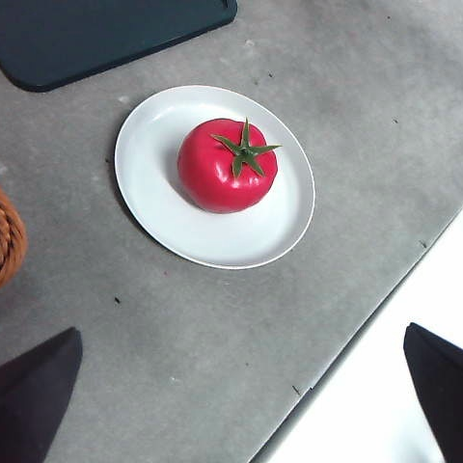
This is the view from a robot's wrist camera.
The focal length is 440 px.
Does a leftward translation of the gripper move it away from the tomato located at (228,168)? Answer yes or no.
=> no
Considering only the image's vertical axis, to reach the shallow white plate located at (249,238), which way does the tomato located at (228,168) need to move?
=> down
